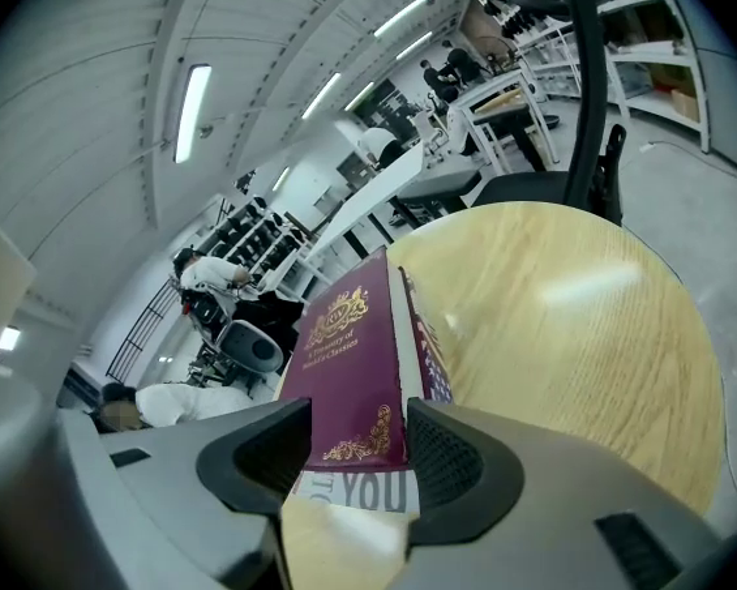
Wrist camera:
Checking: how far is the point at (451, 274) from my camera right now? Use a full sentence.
The estimated depth of the point at (451, 274) from the camera is 24.9 centimeters.
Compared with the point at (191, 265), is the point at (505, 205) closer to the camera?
Yep.
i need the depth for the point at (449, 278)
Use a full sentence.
In this image, the depth of the point at (449, 278) is roughly 24.9 centimeters.
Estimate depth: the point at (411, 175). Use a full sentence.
In camera coordinates, the point at (411, 175) has a depth of 59.2 centimeters.
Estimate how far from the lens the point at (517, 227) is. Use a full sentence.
Relative to the camera, the point at (517, 227) sits at a depth of 21.2 centimeters.
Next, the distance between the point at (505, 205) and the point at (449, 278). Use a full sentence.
The distance of the point at (505, 205) from the point at (449, 278) is about 14.7 centimeters.
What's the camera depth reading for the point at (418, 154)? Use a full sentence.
The picture puts the point at (418, 154) at a depth of 78.0 centimeters.
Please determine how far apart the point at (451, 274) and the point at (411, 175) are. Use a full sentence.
The direct distance between the point at (451, 274) and the point at (411, 175) works out to 50.1 centimeters.
